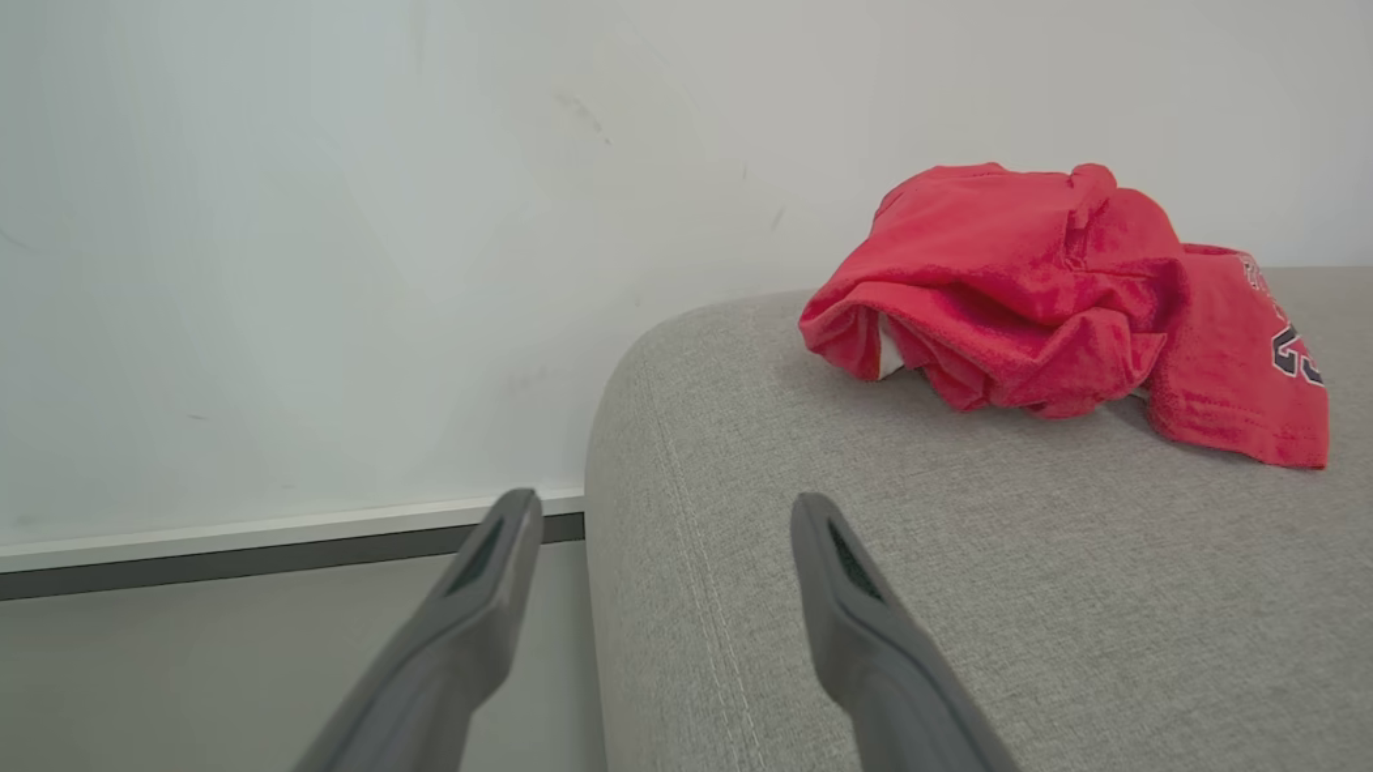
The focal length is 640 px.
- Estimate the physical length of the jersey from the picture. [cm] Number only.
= 18.9
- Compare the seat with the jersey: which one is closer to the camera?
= seat
